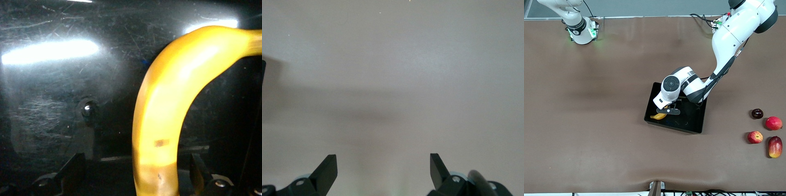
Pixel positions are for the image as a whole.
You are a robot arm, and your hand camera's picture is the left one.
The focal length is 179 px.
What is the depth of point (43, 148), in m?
0.171
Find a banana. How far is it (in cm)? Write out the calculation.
Position in the image: (170, 116)
Edges: (134, 182), (234, 28)
Span in pixels = √((234 − 134)² + (182 − 28)²) = 184 px
Physical span ≈ 13.3 cm
Depth = focal length × physical span ÷ span in pixels = 179 × 13.3 ÷ 184 = 12.9 cm
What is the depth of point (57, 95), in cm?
16.0
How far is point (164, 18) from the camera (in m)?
0.143
